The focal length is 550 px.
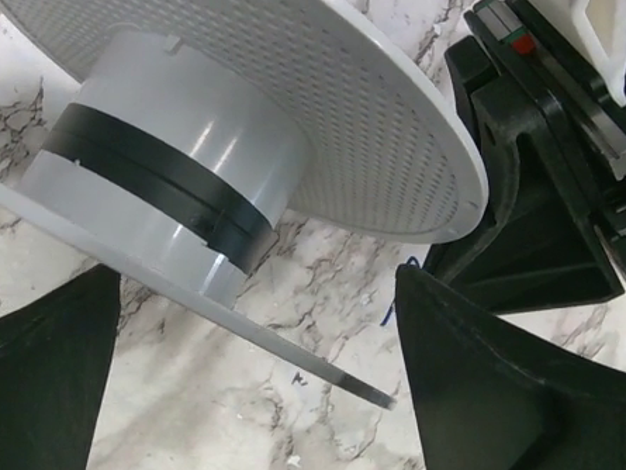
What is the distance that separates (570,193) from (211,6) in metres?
0.12

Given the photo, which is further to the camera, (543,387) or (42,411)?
(42,411)

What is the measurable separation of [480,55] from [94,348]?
0.13 m

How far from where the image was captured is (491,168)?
16.8 centimetres

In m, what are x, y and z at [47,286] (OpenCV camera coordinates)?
(-0.132, 0.026, 0.267)

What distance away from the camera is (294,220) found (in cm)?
31.8

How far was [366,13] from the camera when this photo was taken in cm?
33.3

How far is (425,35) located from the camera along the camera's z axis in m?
0.35

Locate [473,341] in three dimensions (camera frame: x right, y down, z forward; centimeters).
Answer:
(2.6, 1.7, 9.3)

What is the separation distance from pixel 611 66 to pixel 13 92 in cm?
25.3

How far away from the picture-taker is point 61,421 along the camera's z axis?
0.348 feet

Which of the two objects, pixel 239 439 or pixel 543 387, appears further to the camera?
pixel 239 439

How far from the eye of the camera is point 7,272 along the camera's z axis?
0.852 ft

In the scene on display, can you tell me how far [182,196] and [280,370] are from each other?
20.3 centimetres

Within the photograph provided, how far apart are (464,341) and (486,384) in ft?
0.04

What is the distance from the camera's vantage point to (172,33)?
13.0 cm

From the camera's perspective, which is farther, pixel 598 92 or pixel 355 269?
pixel 355 269

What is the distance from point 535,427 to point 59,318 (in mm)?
84

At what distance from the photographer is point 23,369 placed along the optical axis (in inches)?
3.55

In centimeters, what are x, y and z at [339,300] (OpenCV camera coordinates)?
(1.5, 3.8, 33.2)

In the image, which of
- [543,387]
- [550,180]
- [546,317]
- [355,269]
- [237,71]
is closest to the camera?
[543,387]

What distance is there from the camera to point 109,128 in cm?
13.3

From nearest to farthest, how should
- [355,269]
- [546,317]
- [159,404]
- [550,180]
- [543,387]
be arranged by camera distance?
[543,387], [550,180], [159,404], [355,269], [546,317]
